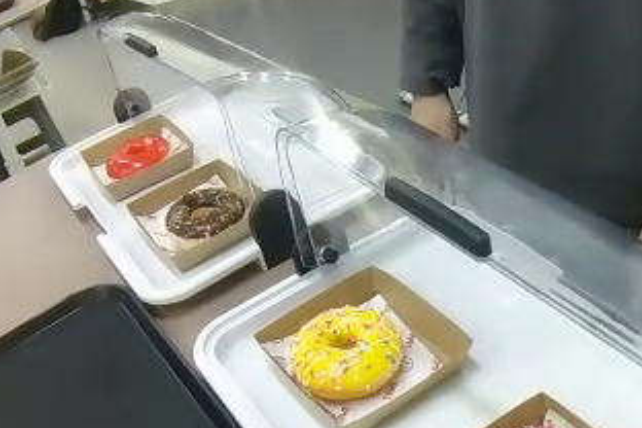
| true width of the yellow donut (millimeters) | 88 |
